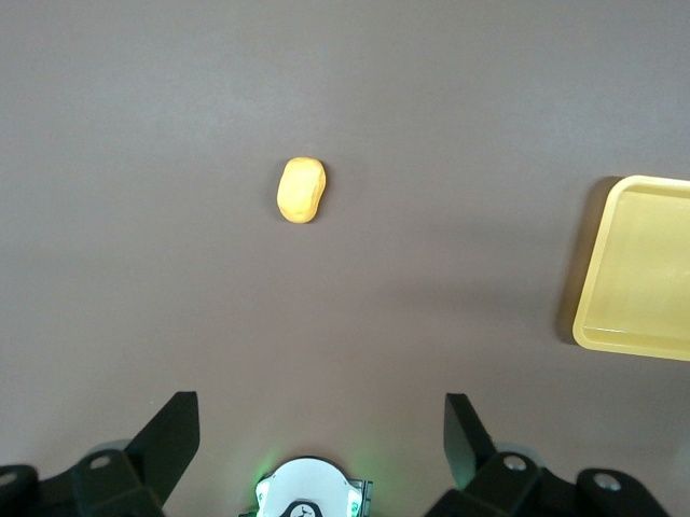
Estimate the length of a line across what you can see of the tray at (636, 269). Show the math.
True span ≈ 26.5 cm
Edge pixels: (629, 353), (650, 177)
Span in the image = √((650 − 629)² + (353 − 177)²) = 177 px
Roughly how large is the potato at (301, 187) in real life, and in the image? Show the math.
True span ≈ 9.6 cm
Edge pixels: (289, 221), (312, 157)
Span in the image = √((312 − 289)² + (221 − 157)²) = 68 px
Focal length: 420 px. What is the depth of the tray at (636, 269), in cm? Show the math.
Depth = focal length × true span / span in the image = 420 × 26.5 / 177 = 62.9 cm
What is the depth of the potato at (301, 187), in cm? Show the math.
Depth = focal length × true span / span in the image = 420 × 9.6 / 68 = 59.3 cm
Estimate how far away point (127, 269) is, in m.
0.668
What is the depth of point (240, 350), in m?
0.691
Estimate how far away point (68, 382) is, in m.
0.727
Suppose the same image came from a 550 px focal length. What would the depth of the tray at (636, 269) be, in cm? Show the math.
Depth = focal length × true span / span in the image = 550 × 26.5 / 177 = 82.3 cm
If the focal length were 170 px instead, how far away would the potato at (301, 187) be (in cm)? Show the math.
Depth = focal length × true span / span in the image = 170 × 9.6 / 68 = 24.0 cm
